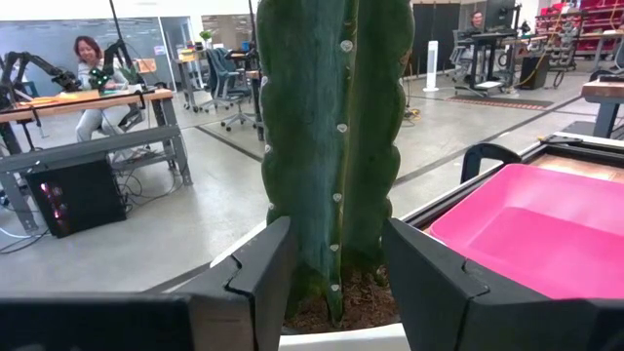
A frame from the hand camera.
The planar move that aligns the end effector with the basket at (527,234) is 27.9 cm right and 16.1 cm down.
The basket at (527,234) appears at a camera distance of 42.5 cm.
